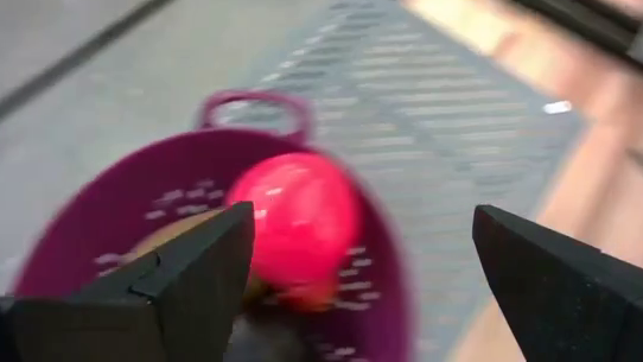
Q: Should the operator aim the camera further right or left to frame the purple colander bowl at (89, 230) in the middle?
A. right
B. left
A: B.
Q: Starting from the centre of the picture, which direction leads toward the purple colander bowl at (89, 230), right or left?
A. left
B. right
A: A.
